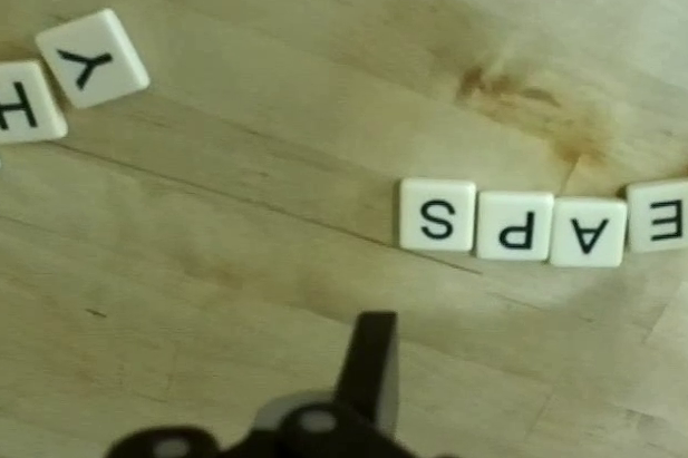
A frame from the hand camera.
What's the depth to the likely new tile at (89,52)?
18.3 centimeters.

open gripper how much for the likely new tile at (89,52)?
2.0 centimeters.

Find the distance between the word at (521,225) and the camera.
20.7 centimeters.

